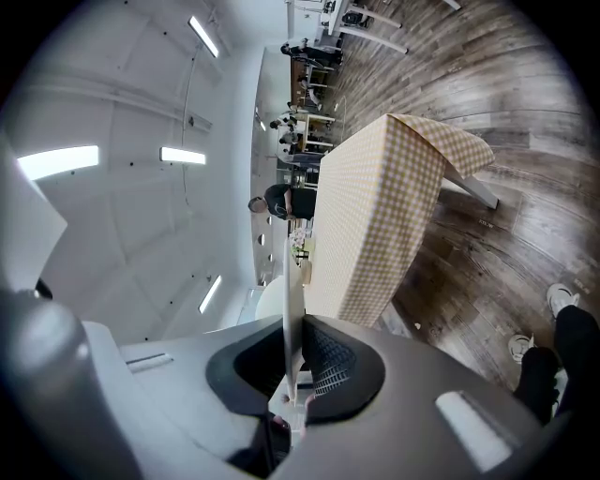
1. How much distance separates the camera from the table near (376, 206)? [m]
0.298 metres
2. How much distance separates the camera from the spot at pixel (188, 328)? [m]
2.824 metres
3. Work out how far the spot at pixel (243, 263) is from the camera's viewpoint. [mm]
4602 millimetres
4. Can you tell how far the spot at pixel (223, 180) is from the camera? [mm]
3535 millimetres
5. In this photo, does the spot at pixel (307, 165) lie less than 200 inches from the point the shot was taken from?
Yes
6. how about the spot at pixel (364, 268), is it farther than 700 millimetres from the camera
No
